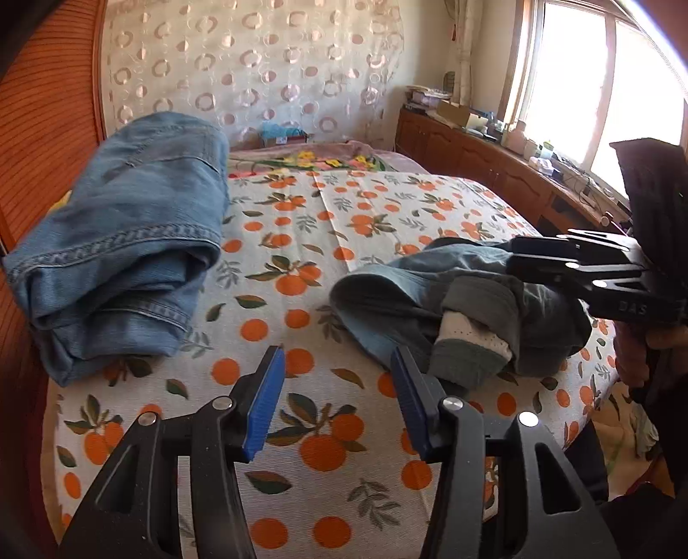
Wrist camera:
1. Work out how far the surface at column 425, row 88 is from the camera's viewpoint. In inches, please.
62.4 inches
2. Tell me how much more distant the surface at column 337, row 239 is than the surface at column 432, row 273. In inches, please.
2.5 inches
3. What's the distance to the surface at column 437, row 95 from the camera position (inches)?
62.7 inches
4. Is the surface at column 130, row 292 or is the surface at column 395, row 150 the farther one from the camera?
The surface at column 395, row 150
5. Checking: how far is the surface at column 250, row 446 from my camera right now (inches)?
2.6 inches
